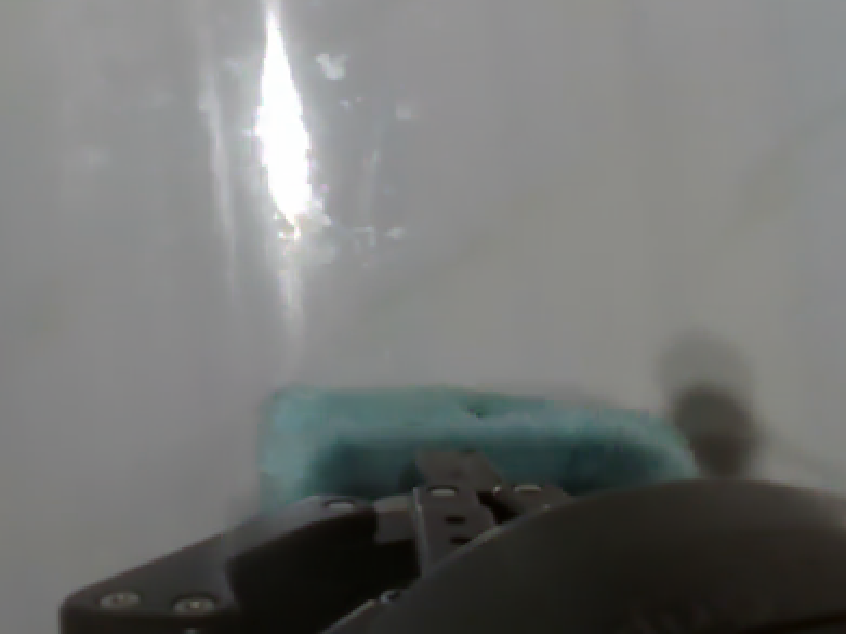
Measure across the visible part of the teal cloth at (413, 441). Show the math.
True size: about 13.2 cm
Edges: (260, 450), (668, 427)
Size in pixels = sqrt((668 - 260)^2 + (450 - 427)^2) = 409 px
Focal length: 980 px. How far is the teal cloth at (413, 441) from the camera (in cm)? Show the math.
Distance = focal length * true size / size in pixels = 980 * 13.2 / 409 = 31.6 cm
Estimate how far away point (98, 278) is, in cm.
33.4
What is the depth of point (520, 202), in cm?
33.1
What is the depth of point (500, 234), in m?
0.33
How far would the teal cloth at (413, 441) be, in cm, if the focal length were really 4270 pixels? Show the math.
Distance = focal length * true size / size in pixels = 4270 * 13.2 / 409 = 137.8 cm
